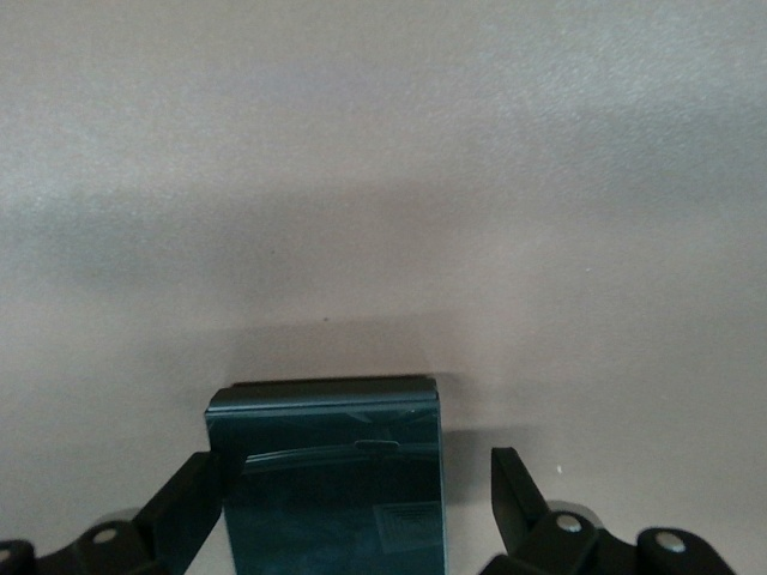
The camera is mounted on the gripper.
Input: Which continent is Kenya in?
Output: Kenya is in Africa.
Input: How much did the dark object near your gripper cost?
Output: I can't tell its price from a photo.
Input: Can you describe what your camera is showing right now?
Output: A dark, boxy object with a shiny front sits at the bottom of the view, between two black gripper fingers. Behind it is a plain pale grey surface with soft shadows and a few tiny specks.
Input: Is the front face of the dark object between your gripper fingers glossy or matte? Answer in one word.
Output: Glossy
